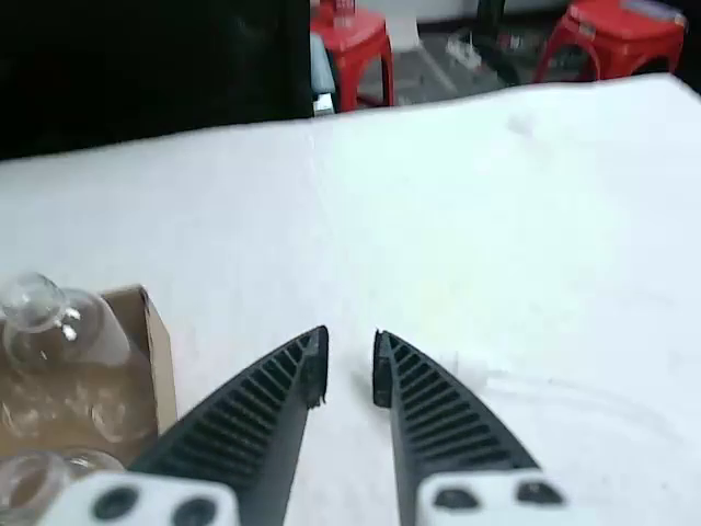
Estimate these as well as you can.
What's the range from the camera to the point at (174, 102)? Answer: Close to 59.4 centimetres.
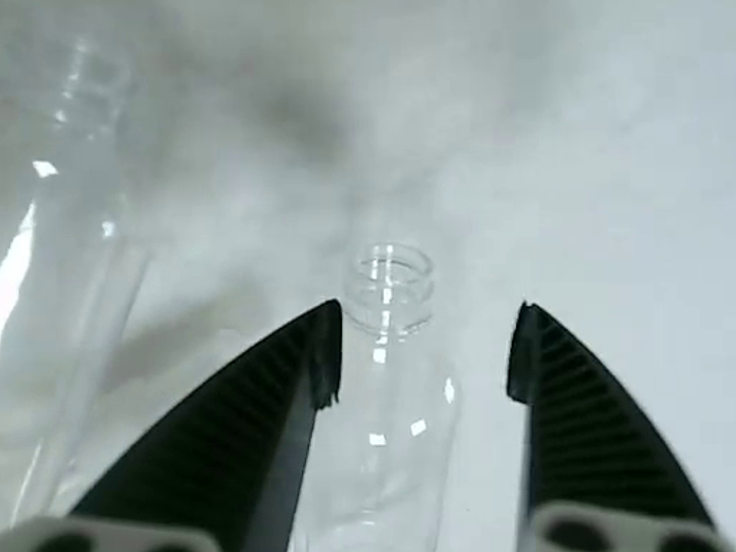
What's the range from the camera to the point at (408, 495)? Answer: Close to 19.3 centimetres.
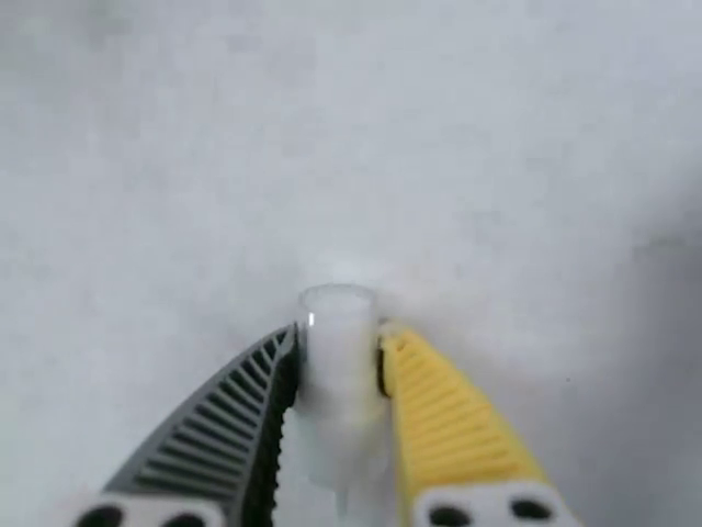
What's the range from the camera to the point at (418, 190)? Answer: Close to 12.1 centimetres.
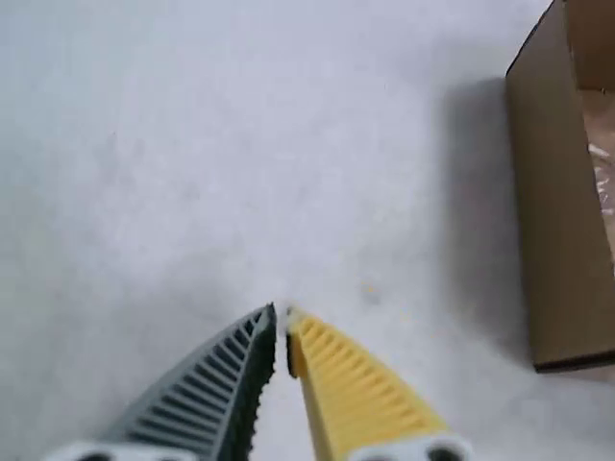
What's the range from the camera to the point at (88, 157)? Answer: Close to 18.1 centimetres.
